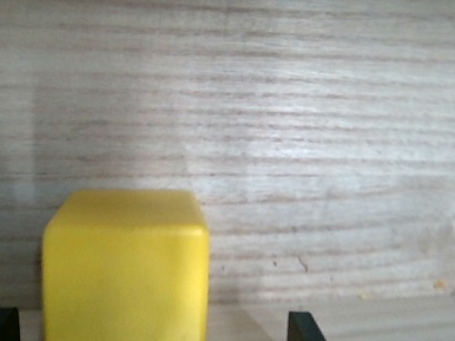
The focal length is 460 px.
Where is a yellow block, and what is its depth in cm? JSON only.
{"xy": [126, 251], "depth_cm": 13.0}
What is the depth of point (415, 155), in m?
0.188
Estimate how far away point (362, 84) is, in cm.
18.1
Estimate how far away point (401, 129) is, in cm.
18.4
